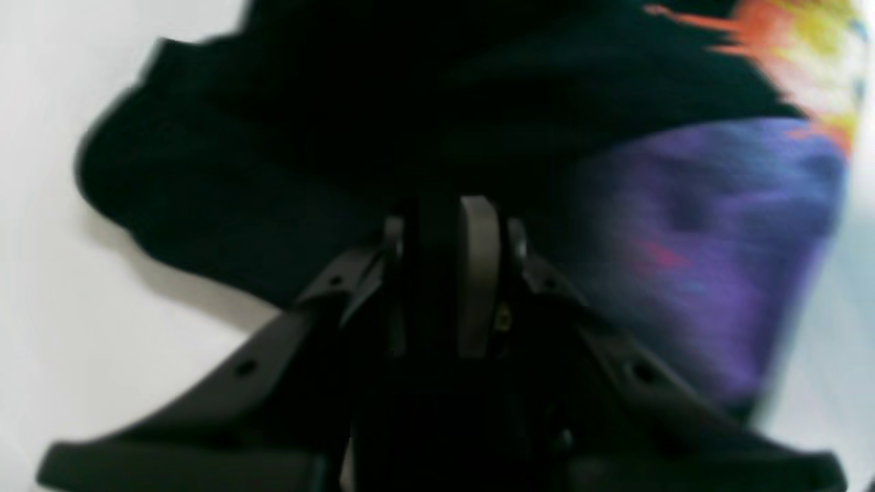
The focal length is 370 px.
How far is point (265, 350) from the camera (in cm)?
6.5
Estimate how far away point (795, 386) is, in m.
0.136
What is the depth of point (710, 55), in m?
0.158
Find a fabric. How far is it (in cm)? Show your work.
Location: (730, 77)
Edges: (157, 56), (836, 218)
Size in the image = √((836 - 157)² + (218 - 56)²) = 698 px
Actual size ≈ 31.2 cm
Distance = focal length · actual size / size in the image = 370 · 31.2 / 698 = 16.5 cm
